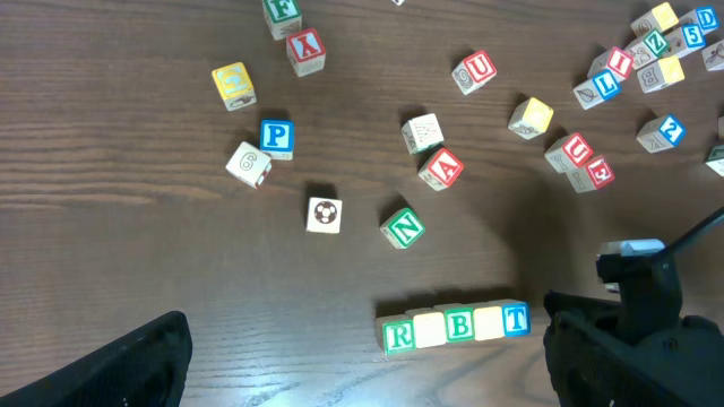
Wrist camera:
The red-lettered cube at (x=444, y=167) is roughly 4 centimeters across.
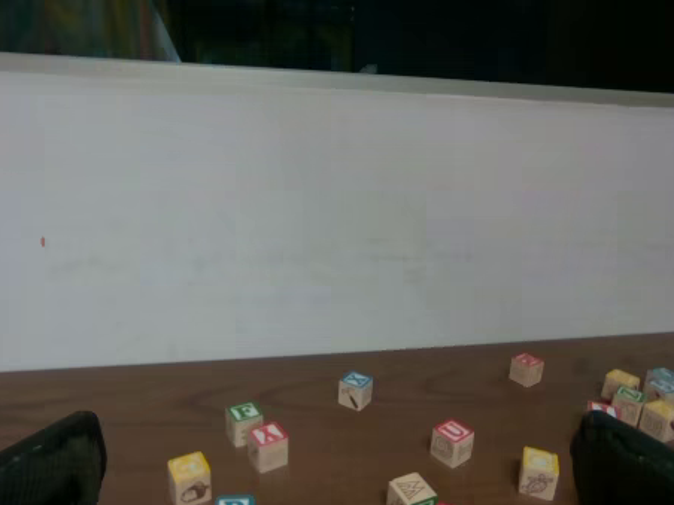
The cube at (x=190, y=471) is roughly 3 centimeters across.
